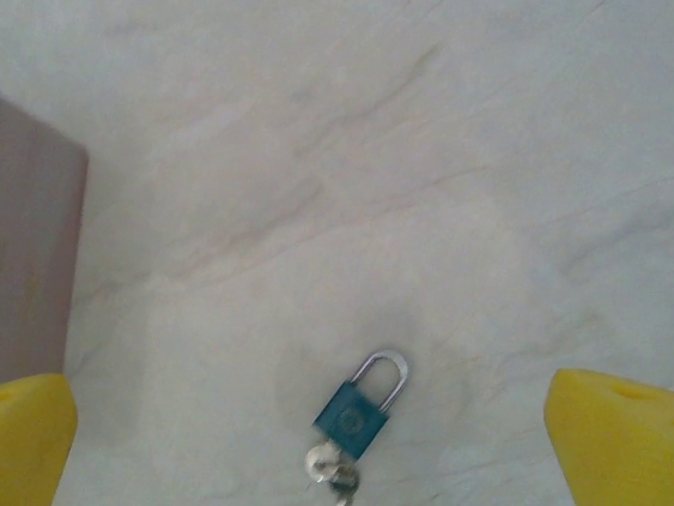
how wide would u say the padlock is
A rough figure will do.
The true width of the padlock is 23 millimetres.
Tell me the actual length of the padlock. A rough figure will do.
At full length, the padlock measures close to 48 millimetres.
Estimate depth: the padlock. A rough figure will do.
The camera depth at the padlock is 208 millimetres.
